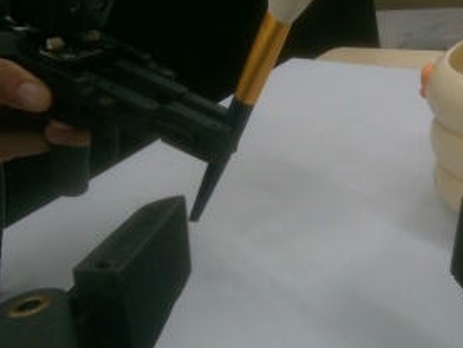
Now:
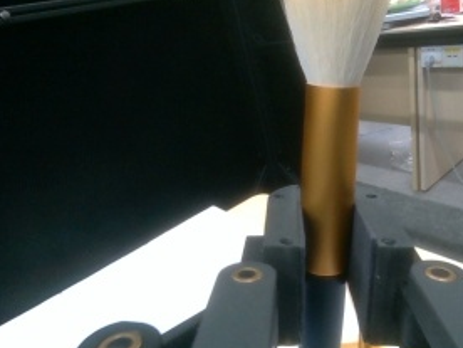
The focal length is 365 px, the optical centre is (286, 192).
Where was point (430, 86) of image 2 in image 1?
out of view
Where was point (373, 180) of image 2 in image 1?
hidden
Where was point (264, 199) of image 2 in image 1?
[342, 49]
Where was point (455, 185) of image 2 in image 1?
out of view
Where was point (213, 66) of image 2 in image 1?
out of view
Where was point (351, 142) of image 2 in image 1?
moved
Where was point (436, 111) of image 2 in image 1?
out of view
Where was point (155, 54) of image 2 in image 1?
out of view
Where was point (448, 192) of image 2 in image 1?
out of view
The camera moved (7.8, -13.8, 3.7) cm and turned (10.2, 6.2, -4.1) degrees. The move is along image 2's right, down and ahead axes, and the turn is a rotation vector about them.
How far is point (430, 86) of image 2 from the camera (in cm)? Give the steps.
Same point in image 1: out of view, so can't triangulate
Estimated depth ≈ 151.6 cm
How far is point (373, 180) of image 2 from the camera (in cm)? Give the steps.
Same point in image 1: hidden, so can't triangulate
Estimated depth ≈ 195.9 cm
